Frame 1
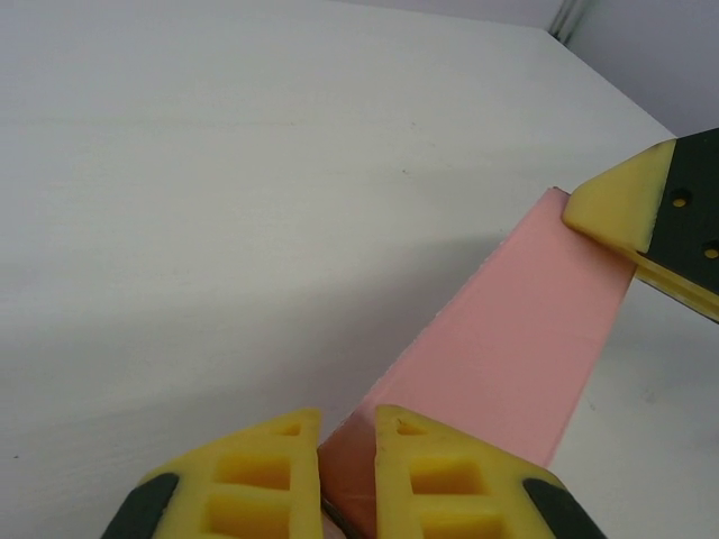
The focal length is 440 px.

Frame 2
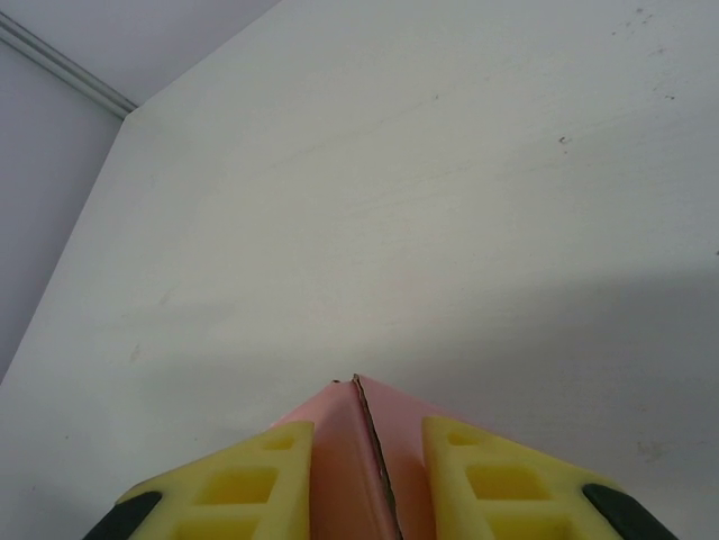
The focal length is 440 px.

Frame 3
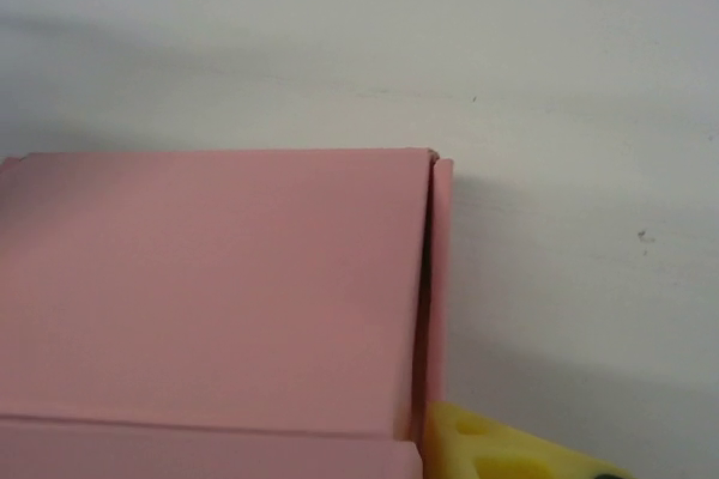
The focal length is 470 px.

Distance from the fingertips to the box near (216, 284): 7 centimetres.
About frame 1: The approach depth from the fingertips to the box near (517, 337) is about 4 centimetres.
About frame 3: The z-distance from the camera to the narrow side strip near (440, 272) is 16 centimetres.
